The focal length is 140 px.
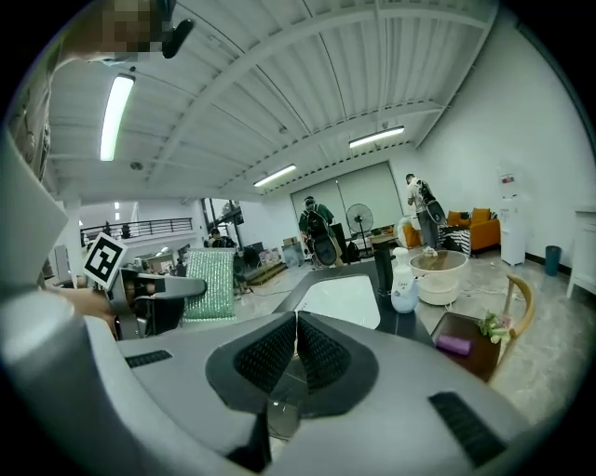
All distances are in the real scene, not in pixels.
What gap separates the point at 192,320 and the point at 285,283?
10.330 ft

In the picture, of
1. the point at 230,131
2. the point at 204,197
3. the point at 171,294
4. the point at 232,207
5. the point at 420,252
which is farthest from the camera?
the point at 232,207

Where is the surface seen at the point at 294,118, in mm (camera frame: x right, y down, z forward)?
(-72, -2092, 1866)

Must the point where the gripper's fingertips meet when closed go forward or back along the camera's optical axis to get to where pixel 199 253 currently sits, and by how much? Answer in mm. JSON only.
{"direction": "forward", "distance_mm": 110}

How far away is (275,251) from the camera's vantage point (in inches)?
192.38

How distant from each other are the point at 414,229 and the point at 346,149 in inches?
105.49

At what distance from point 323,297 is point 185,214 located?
210.96 inches

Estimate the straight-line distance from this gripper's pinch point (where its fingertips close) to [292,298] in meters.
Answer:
0.55

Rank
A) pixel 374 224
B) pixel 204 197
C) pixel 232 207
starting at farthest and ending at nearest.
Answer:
pixel 232 207 → pixel 374 224 → pixel 204 197

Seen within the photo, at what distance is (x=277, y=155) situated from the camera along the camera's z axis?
9.220 feet

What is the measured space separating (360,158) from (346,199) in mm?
1353

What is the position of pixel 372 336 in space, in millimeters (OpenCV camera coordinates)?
(41, 51, 65)

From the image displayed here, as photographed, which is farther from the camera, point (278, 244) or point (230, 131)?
point (278, 244)

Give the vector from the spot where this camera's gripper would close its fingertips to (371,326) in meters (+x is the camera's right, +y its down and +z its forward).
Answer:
(0.192, 0.160, 0.201)

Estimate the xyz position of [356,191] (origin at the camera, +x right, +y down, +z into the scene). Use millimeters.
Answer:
(1774, -1658, 4028)

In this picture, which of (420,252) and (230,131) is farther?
(420,252)

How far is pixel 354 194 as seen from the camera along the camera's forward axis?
4.07 meters

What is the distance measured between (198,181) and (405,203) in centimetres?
551.3

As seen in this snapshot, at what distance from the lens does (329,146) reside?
2.95 m

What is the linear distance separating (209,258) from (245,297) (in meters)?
3.09

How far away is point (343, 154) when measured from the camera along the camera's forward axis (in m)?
3.48

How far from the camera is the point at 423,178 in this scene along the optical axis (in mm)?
3009

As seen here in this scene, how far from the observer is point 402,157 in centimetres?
316.5

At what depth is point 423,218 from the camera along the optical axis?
7.044 ft

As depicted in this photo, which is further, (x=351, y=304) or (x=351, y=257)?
(x=351, y=257)

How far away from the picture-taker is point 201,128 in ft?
4.79

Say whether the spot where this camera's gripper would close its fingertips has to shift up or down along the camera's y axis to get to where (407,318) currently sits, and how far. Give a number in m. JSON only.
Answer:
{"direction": "down", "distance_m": 0.135}
